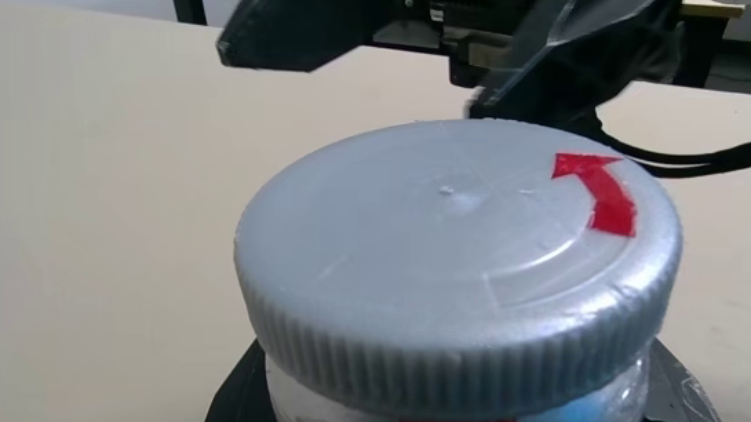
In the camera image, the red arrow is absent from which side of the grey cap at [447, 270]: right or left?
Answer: Left.
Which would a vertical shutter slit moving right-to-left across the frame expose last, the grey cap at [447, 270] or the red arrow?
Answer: The grey cap.
